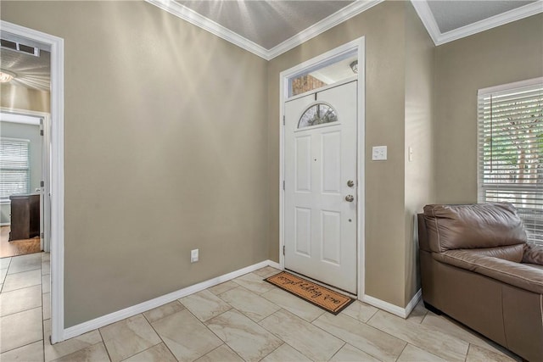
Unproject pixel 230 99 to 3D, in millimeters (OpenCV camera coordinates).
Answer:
(-462, -914, 2707)

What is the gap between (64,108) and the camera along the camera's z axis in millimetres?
1722

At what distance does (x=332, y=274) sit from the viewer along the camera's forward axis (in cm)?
251

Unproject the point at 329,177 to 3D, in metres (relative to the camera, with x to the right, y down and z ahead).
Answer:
(0.61, -0.04, 2.54)

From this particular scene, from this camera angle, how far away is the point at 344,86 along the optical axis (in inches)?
93.7

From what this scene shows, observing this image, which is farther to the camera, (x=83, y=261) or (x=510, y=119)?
(x=510, y=119)

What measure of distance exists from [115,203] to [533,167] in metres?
3.71

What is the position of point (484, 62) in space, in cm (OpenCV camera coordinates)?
(214, -119, 242)

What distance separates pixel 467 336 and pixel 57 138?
326 cm

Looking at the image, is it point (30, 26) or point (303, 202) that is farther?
point (303, 202)

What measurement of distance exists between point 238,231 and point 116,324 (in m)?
1.36

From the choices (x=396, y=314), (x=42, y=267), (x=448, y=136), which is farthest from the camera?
(x=42, y=267)

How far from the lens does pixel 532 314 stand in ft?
4.66

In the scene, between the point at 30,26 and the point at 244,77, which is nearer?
the point at 30,26

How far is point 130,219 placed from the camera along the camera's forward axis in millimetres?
2031

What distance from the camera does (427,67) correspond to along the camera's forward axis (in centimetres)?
247

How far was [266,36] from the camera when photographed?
274cm

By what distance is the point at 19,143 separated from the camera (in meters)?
5.72

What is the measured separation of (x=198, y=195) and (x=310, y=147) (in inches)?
51.6

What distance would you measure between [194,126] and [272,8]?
133 centimetres

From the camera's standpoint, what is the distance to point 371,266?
2215 mm

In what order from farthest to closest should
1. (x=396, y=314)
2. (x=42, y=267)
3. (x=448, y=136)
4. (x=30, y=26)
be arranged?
(x=42, y=267), (x=448, y=136), (x=396, y=314), (x=30, y=26)

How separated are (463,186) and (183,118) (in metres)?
2.96
